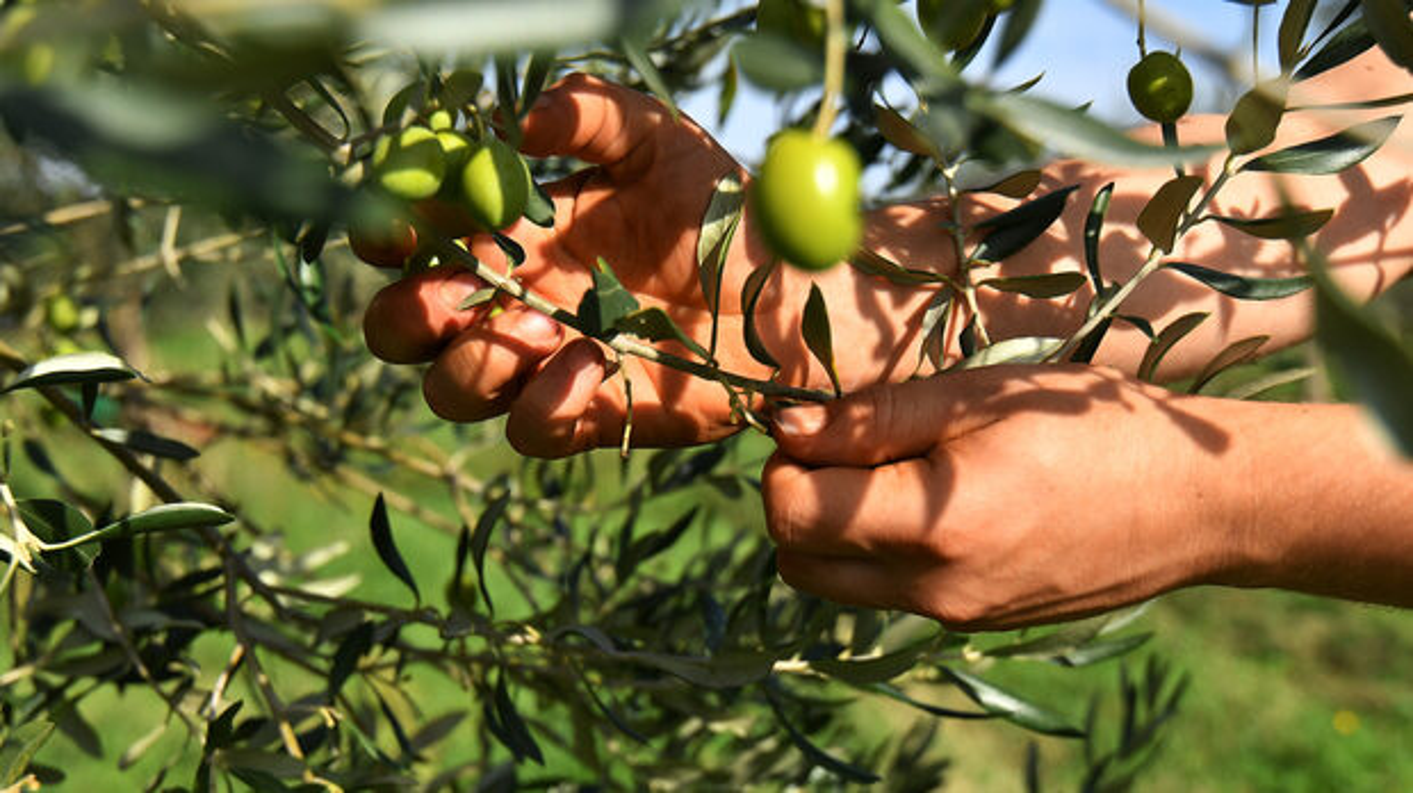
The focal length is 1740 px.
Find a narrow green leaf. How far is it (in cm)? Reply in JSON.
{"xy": [1081, 133], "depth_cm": 30.6}
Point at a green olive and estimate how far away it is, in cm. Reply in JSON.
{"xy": [810, 199], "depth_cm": 32.0}
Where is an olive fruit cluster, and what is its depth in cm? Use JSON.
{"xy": [438, 190], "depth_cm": 40.5}
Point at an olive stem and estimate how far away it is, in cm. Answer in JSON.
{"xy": [621, 340], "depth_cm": 45.4}
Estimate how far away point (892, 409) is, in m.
0.50
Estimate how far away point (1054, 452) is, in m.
0.49
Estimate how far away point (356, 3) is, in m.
0.26
